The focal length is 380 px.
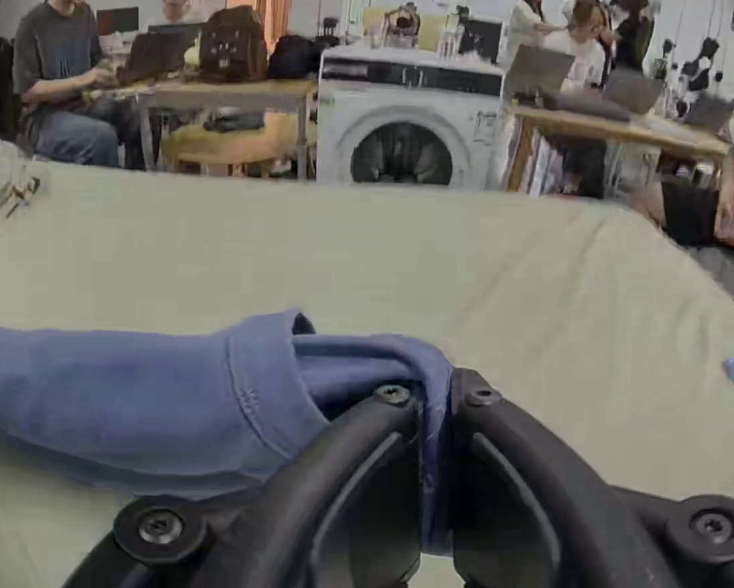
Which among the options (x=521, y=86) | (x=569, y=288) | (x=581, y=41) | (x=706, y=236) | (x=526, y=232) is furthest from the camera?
(x=581, y=41)

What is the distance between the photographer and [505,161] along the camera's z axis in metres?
1.163

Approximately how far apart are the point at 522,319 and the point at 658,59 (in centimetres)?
519.1

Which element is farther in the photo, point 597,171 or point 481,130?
point 597,171

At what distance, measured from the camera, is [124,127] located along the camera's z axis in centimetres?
140.6

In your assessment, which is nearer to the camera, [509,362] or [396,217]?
[509,362]

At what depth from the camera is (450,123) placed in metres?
1.087

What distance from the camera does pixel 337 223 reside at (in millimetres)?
709

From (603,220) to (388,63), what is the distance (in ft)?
2.513

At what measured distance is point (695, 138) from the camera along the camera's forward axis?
1.056 meters

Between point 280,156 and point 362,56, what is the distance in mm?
555

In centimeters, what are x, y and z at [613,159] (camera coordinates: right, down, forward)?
(139.1, -71.9, 174.5)

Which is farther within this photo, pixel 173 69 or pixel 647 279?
pixel 173 69

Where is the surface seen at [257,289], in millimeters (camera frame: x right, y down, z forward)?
(-157, -2, 540)

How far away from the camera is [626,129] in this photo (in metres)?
0.980

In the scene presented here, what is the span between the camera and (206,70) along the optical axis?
105.1 centimetres

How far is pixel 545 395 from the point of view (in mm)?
393

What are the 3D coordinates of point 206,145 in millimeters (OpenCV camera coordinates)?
(-717, -597, 1488)

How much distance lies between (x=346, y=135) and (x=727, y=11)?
264.35 inches

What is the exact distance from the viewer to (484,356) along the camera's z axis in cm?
44.4

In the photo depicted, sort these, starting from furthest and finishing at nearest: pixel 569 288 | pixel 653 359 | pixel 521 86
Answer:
1. pixel 521 86
2. pixel 569 288
3. pixel 653 359

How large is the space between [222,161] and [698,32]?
6.558 meters

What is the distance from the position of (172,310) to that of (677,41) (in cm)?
662.7
